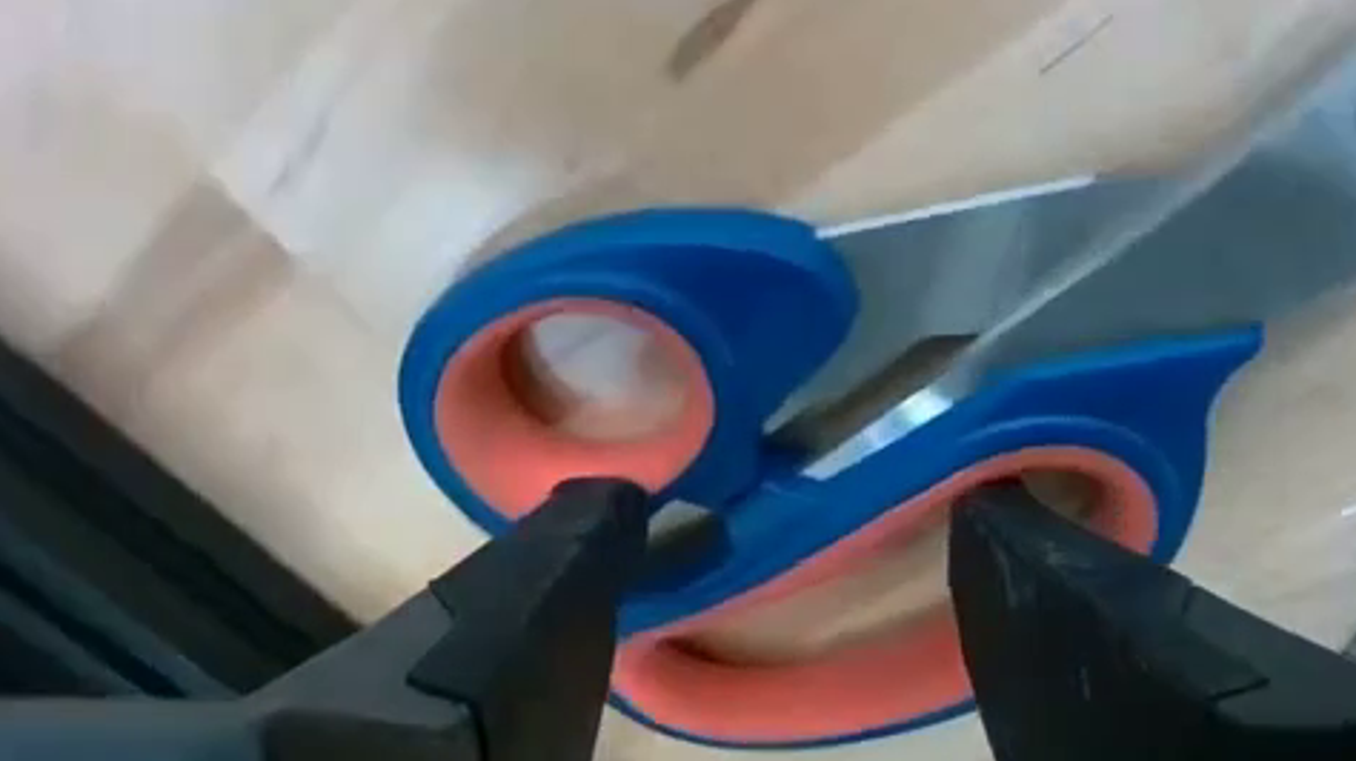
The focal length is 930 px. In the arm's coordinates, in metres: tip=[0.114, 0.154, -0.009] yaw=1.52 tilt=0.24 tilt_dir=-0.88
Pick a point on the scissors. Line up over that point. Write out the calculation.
Scissors: pixel (819, 450)
Where the gripper would land: (792, 516)
Gap right in the image ~ 0.003 m
Gap up in the image ~ 0.011 m
Image right, in the arm's axes = (cos(yaw), sin(yaw)) = (cos(1.52), sin(1.52)) = (0.051, 0.999)
Image up, in the arm's axes = (-sin(yaw), cos(yaw)) = (-0.999, 0.051)
Move = gap right * image right + gap up * image up = 0.003 * (0.051, 0.999) + 0.011 * (-0.999, 0.051) = (-0.011, 0.004) m
New position = tip + move = (0.114, 0.154) + (-0.011, 0.004) = (0.103, 0.158) m
Distance to move = sqrt((-0.011)**2 + 0.004**2) = 0.012 m
Lined up before the move (within 0.02 m)? 0.012 < 0.02, so yes
